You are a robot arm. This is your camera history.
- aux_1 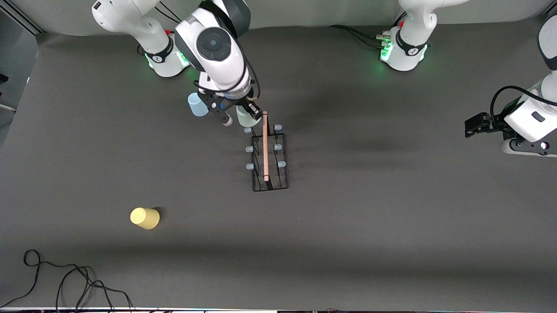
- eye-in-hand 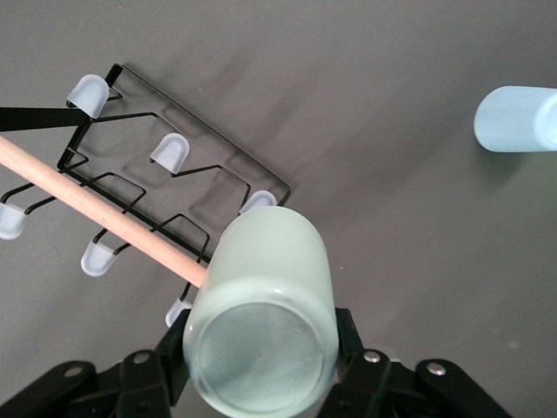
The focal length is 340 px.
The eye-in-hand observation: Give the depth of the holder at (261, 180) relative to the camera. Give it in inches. 15.4
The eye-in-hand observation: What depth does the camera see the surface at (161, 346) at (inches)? 4.9
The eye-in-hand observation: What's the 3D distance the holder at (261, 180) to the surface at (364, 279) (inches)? 7.4
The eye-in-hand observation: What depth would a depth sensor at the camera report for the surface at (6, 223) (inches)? 8.8
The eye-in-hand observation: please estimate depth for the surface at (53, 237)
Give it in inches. 15.3
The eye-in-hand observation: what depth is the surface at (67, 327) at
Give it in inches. 16.5
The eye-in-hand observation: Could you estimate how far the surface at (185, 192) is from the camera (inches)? 15.3
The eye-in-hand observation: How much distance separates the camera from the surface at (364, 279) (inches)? 17.3
